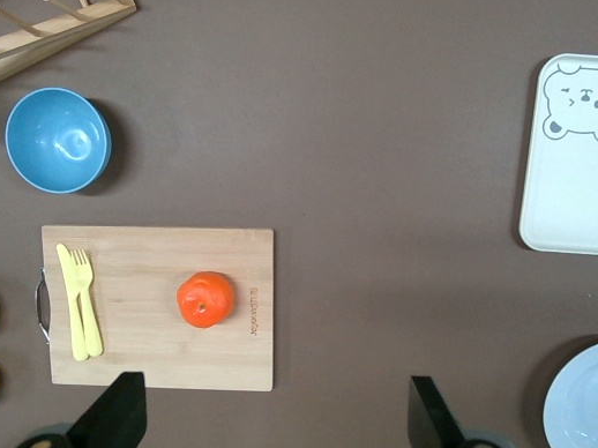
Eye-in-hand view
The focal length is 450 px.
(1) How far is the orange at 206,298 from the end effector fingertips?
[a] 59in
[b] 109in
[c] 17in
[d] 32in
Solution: c
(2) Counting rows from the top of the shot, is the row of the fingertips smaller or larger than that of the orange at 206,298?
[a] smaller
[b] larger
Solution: b
